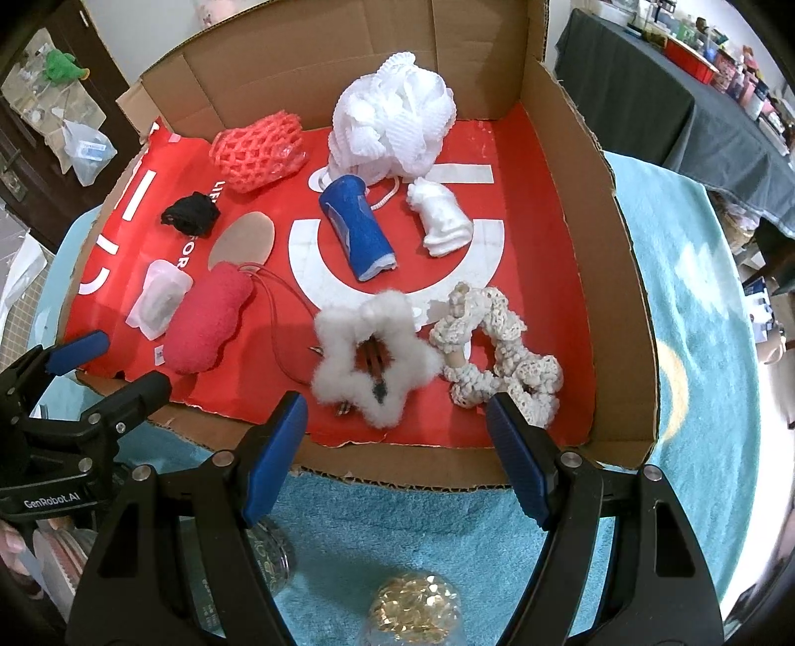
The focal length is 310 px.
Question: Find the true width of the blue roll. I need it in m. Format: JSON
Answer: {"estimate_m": 0.025}

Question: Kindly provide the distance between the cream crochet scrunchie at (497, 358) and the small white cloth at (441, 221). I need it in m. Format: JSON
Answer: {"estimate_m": 0.076}

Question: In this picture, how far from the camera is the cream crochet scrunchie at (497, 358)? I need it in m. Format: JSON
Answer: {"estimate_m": 0.137}

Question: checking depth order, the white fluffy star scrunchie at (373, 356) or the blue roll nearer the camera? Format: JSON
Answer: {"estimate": "white fluffy star scrunchie"}

